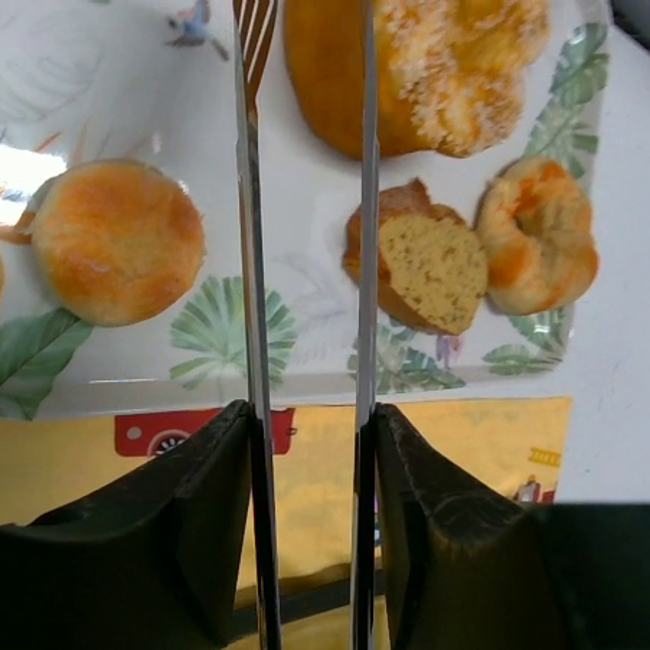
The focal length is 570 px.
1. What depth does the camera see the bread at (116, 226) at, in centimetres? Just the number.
21.5
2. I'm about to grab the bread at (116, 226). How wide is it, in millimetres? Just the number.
64
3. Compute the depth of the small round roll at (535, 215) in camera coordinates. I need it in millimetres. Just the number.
400
